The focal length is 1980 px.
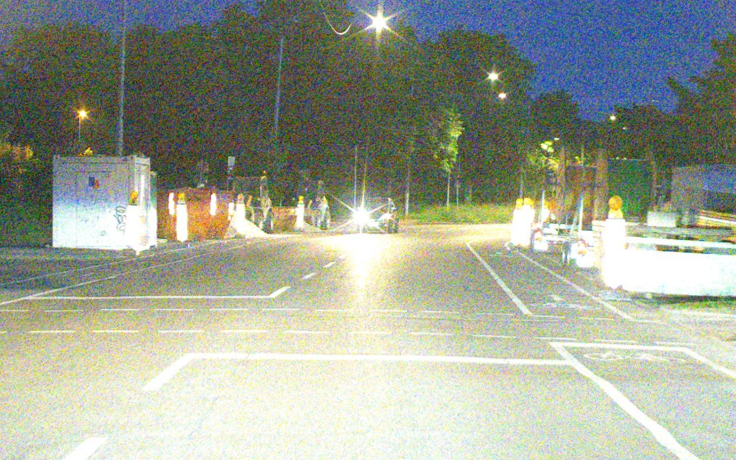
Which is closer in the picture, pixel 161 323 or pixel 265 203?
pixel 161 323

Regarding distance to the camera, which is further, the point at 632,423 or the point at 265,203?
the point at 265,203

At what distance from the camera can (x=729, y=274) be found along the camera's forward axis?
32.7 meters

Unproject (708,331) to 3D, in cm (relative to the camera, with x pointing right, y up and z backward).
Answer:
(386, -114, -2231)

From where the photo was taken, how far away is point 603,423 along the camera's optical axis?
12.9 metres

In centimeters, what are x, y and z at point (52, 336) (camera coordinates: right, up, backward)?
(-311, -104, -1955)

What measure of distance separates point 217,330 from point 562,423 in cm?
780

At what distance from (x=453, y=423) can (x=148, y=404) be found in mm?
2203

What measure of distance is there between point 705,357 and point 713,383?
277 cm

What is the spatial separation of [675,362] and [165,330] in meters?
5.45

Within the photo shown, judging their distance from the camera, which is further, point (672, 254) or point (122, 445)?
point (672, 254)

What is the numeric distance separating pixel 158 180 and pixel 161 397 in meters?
40.8

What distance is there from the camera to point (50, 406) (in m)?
13.4

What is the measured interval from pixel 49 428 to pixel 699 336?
10.4 meters

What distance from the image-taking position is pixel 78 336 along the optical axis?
1944 cm

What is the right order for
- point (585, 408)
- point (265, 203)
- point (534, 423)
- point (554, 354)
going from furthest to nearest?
point (265, 203)
point (554, 354)
point (585, 408)
point (534, 423)

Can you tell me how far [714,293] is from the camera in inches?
1136

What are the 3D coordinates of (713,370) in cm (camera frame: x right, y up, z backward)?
(300, -122, -1715)

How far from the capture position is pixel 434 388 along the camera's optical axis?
14.7 m

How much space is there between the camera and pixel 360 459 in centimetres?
1115

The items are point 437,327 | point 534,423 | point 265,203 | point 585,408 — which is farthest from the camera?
point 265,203

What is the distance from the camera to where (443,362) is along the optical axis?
16.9 meters

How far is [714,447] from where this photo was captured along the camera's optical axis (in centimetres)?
1181
